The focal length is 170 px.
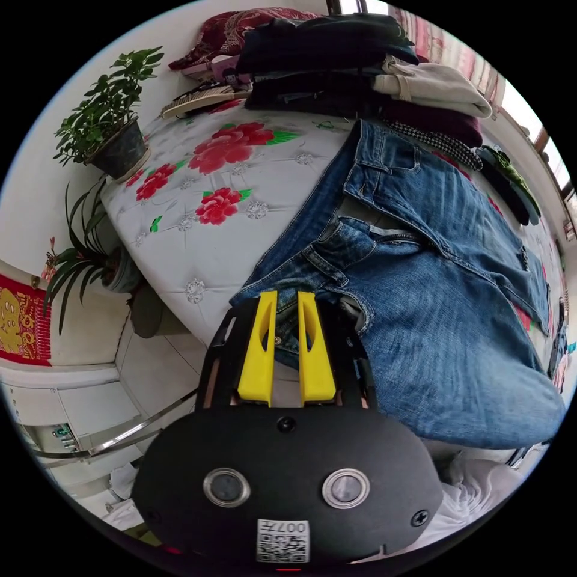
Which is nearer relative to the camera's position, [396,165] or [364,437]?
[364,437]

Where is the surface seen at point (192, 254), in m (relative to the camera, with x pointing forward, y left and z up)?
(0.204, 0.133, 0.053)

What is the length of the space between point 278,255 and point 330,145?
24.4cm

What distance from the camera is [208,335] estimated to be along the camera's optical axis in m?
0.189

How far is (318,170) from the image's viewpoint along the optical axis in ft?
0.722

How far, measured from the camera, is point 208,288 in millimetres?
192

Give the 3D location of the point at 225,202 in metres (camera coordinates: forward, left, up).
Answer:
(0.222, 0.098, 0.136)

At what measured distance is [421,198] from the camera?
17.7 centimetres

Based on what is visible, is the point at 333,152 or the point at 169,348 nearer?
the point at 333,152

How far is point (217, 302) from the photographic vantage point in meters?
0.188

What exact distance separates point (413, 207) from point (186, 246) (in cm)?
32.3

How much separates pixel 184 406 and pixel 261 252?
1.258 metres

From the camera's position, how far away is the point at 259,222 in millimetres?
208

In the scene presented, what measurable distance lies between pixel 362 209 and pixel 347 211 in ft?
0.066

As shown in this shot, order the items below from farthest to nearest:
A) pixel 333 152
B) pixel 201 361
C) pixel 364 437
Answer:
pixel 201 361, pixel 333 152, pixel 364 437

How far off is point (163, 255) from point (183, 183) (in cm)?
15.8

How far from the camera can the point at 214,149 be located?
0.261 metres

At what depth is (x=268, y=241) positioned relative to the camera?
0.655 feet

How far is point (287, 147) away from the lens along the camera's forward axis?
0.238 m

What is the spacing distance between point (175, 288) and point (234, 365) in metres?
0.191

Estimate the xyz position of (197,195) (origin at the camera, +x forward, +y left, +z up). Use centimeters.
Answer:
(23.3, 15.7, 16.5)

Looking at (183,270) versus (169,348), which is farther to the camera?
(169,348)

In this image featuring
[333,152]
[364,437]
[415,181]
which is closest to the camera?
[364,437]
